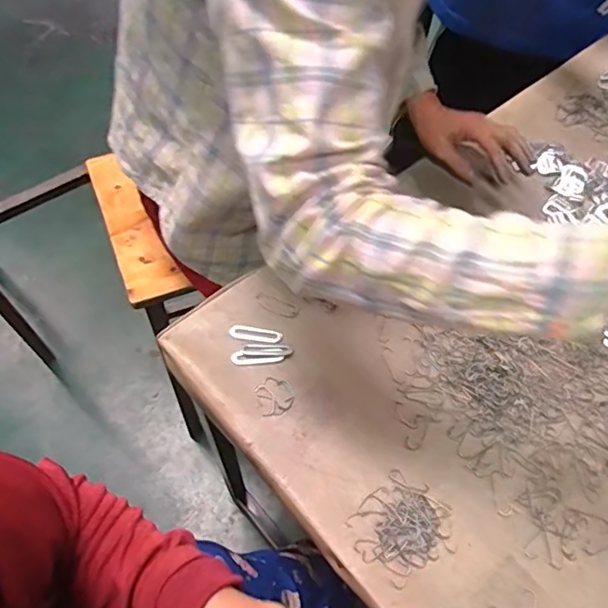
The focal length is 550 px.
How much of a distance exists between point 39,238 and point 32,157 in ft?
1.626

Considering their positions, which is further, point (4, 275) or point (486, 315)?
point (4, 275)

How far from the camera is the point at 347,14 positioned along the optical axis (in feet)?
1.119

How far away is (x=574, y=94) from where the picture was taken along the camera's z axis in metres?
0.829

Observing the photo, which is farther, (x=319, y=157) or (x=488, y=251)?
(x=319, y=157)

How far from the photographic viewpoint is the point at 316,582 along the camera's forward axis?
2.360 feet

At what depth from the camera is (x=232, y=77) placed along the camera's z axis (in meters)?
0.381

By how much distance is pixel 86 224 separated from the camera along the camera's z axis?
5.053 feet

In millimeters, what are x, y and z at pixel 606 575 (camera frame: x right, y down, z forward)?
(275, 247, 480)

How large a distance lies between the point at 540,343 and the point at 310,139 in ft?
1.284

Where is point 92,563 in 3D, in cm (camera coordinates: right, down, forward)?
(-13.5, 16.6, 34.1)

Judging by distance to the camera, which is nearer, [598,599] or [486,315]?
[486,315]

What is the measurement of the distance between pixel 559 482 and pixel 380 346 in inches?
8.69

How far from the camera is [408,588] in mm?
468

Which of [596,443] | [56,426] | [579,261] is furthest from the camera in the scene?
[56,426]

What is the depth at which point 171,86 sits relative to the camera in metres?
0.548

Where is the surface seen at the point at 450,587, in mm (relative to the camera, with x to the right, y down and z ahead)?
(130, 253, 471)

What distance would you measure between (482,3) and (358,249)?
791mm

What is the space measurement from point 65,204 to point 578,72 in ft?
4.093

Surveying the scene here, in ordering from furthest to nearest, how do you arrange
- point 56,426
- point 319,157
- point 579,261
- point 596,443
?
point 56,426
point 596,443
point 319,157
point 579,261

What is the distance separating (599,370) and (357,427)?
0.273 m

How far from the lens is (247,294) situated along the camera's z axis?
611 mm

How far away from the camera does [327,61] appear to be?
334 millimetres
